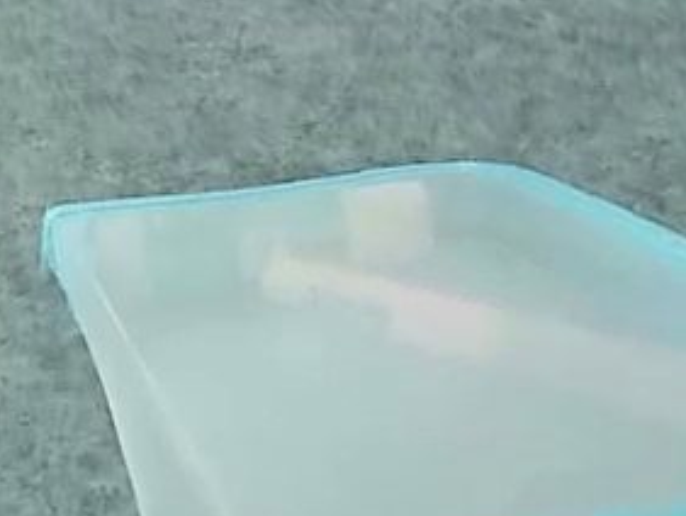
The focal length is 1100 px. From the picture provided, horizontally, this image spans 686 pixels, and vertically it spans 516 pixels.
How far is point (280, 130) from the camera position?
0.32 m

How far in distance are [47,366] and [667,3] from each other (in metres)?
0.23

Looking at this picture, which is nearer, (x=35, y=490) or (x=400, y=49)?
(x=35, y=490)

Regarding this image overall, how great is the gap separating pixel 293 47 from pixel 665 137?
0.11m

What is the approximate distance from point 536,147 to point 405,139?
38 mm

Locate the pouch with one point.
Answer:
(516, 388)

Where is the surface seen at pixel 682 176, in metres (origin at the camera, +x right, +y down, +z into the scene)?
(0.096, -0.022, 0.318)

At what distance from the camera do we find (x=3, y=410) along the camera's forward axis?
25.7 centimetres

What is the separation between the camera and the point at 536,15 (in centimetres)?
36.1

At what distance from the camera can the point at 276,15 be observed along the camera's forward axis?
0.36 m

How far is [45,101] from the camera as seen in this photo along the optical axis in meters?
0.33

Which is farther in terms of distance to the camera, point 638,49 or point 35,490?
point 638,49

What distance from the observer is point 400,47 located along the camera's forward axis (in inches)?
13.74

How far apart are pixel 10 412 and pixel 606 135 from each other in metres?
0.18

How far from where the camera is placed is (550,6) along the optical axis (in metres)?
0.36

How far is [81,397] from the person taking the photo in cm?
26.1

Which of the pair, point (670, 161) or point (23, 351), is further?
point (670, 161)

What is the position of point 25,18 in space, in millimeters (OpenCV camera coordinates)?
(-98, -74, 350)
